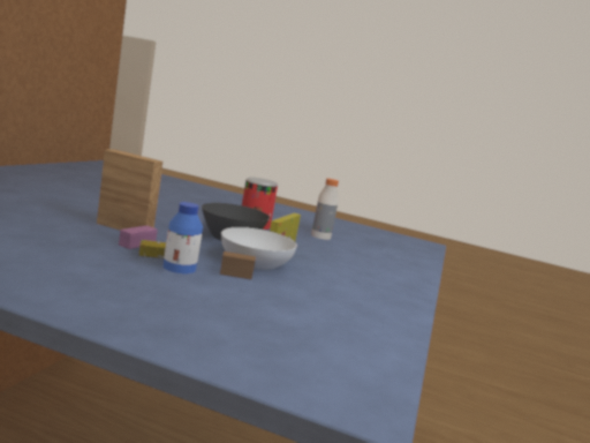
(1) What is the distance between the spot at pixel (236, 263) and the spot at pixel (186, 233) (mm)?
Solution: 97
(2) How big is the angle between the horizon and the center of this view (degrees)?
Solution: 12
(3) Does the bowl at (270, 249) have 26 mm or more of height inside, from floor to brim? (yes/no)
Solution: Yes
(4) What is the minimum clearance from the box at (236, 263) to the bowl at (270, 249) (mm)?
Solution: 10
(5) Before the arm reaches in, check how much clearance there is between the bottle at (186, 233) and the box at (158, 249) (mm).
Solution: 13
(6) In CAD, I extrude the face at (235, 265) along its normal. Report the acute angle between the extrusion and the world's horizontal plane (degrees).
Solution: 0
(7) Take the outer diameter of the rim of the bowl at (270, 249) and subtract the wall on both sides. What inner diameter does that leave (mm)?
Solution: 133
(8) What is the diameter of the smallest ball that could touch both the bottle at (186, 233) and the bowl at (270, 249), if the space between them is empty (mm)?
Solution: 61
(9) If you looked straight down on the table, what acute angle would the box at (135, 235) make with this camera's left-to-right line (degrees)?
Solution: 62
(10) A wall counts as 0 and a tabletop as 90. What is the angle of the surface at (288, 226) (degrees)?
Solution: 1
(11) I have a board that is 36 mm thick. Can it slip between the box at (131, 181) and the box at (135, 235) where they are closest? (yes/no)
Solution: No
